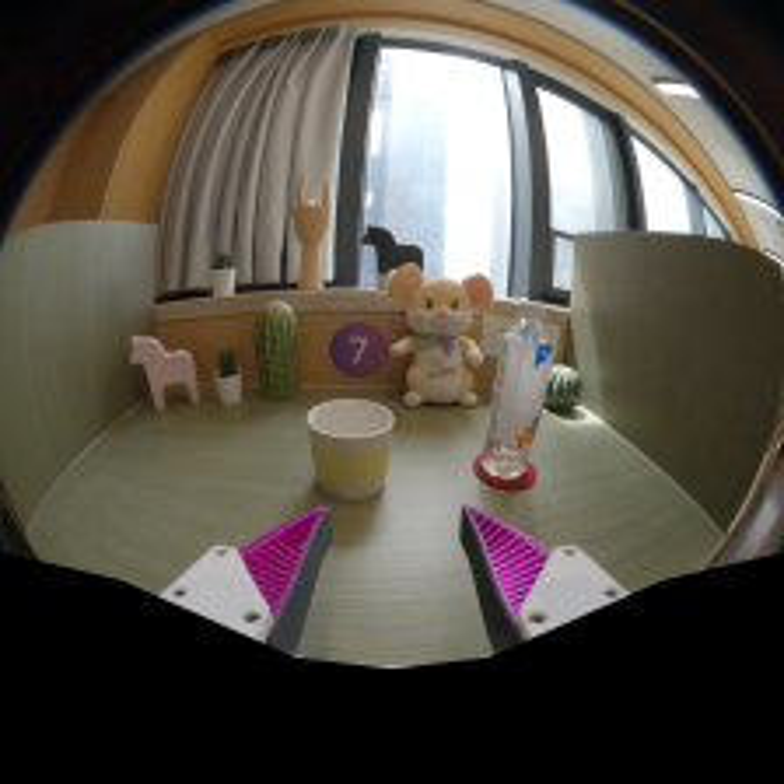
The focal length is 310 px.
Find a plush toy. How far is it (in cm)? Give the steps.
Position in the image: (439, 372)
Endpoints: (441, 281), (441, 400)
Span in pixels = 400 - 281 = 119 px
True span ≈ 21.7 cm
Distance from the camera = focal length · true span / span in pixels = 310 · 21.7 / 119 = 56.5 cm
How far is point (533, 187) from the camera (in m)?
0.966
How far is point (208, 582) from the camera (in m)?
0.070
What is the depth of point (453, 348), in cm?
54.9
